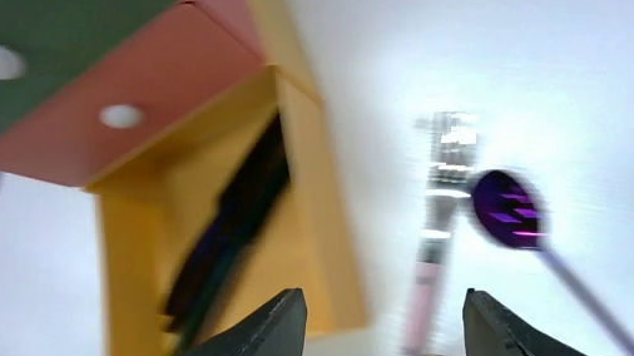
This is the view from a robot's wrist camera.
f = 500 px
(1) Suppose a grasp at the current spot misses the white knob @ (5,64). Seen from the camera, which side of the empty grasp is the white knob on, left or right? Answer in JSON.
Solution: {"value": "left"}
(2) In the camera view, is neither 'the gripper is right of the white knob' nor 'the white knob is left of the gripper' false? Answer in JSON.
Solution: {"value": "yes"}
